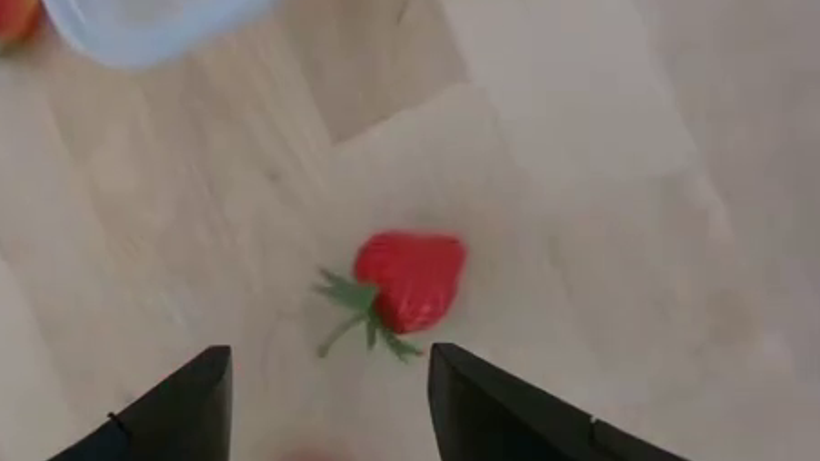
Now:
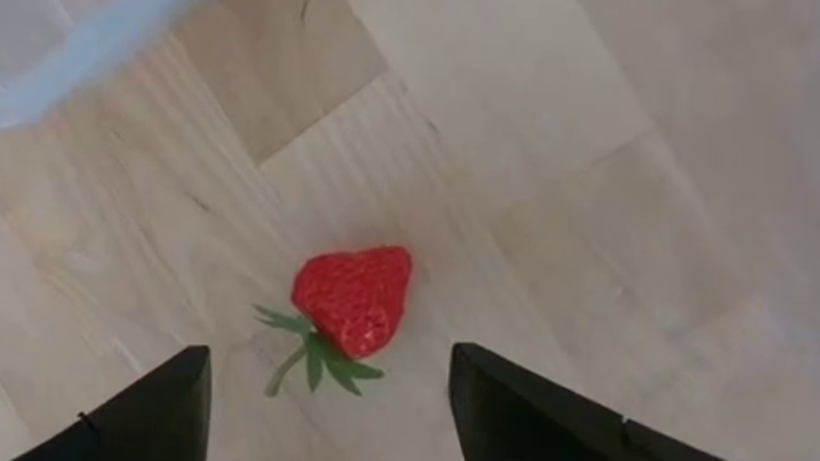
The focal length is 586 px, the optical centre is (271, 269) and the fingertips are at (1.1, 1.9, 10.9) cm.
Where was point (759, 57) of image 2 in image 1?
[804, 119]
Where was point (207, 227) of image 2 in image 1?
[274, 197]
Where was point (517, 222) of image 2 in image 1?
[567, 231]
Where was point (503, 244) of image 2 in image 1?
[551, 249]
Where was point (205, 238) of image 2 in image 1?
[270, 206]
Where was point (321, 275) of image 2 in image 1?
[384, 252]
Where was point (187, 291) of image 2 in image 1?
[244, 253]
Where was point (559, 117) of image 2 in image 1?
[618, 143]
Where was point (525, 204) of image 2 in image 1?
[576, 216]
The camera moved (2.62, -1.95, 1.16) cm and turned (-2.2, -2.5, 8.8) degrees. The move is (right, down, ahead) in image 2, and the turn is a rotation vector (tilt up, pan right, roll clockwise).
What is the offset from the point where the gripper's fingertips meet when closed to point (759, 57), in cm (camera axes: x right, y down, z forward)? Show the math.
In image 1: (804, 119)
Lens distortion: small
Corrected for the turn = (804, 119) rotated by (2.2, 2.5, -8.8) degrees = (827, 1)
Disparity in x = 827 − 759 = 68 px
Pixels from centre = 827 − 271 = 556 px
Depth = (focal length × move right − pixels from centre × move ahead) ÷ disparity = (586 × 2.62 − 556 × 1.16) ÷ 68 = (1535.32 − 644.96) ÷ 68 = 890.36 ÷ 68 = 13.1 cm
Right of the camera ≈ 11.0 cm
Down from the camera ≈ -4.9 cm
Offset = (right, down, depth) − fingertips = (11.0, -4.9, 13.1) − (1.1, 1.9, 10.9) = (9.9, -6.8, 2.2) cm
Would closing now pinch that exact spot? no
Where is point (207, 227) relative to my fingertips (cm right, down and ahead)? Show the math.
In image 1: (274, 197)
Lens distortion: small
Corrected for the turn = (274, 197) rotated by (2.2, 2.5, -8.8) degrees = (287, 172)
Disparity in x = 287 − 207 = 80 px
Pixels from centre = 287 − 271 = 16 px
Depth = (focal length × move right − pixels from centre × move ahead) ÷ disparity = (586 × 2.62 − 16 × 1.16) ÷ 80 = (1535.32 − 18.56) ÷ 80 = 1516.76 ÷ 80 = 19.0 cm
Right of the camera = (x − centre x) × depth ÷ focal length = (207 − 271) × 19.0 ÷ 586 = -2.1 cm
Down from the camera = (y − centre y) × depth ÷ focal length = (227 − 269) × 19.0 ÷ 586 = -1.4 cm
Offset = (right, down, depth) − fingertips = (-2.1, -1.4, 19.0) − (1.1, 1.9, 10.9) = (-3.2, -3.3, 8.1) cm
Would closing now pinch that exact spot? no
